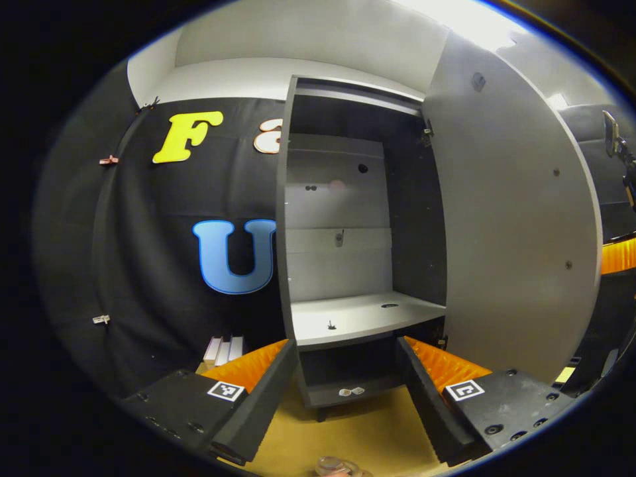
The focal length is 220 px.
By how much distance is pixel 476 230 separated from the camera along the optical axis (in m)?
0.322

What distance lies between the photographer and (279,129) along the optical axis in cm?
82.0

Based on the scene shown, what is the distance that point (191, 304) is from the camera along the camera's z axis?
65.7 centimetres

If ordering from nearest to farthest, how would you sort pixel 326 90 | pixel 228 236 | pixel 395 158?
pixel 326 90
pixel 395 158
pixel 228 236

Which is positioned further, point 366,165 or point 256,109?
point 256,109

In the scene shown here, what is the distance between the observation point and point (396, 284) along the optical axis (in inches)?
25.35

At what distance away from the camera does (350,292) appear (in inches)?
25.40

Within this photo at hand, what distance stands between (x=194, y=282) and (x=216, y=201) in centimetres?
34.4

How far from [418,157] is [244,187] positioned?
2.001 ft

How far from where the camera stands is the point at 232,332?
68.8cm

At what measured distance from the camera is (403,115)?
444mm

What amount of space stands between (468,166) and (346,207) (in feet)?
1.299

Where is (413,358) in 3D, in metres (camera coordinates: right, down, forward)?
(0.056, 0.085, 0.101)

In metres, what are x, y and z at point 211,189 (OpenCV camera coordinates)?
(-0.411, -0.207, 0.716)

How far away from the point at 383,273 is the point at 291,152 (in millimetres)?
546

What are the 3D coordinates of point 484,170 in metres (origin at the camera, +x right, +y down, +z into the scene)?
(0.303, -0.147, 0.284)

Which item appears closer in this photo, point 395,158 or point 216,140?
point 395,158

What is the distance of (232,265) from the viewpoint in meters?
0.715

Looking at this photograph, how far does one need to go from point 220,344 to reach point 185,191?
24.42 inches

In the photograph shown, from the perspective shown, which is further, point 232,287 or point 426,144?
point 232,287

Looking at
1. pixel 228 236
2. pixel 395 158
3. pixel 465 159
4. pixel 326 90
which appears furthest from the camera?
pixel 228 236

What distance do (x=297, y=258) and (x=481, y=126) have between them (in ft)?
1.969

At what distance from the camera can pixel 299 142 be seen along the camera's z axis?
0.639m
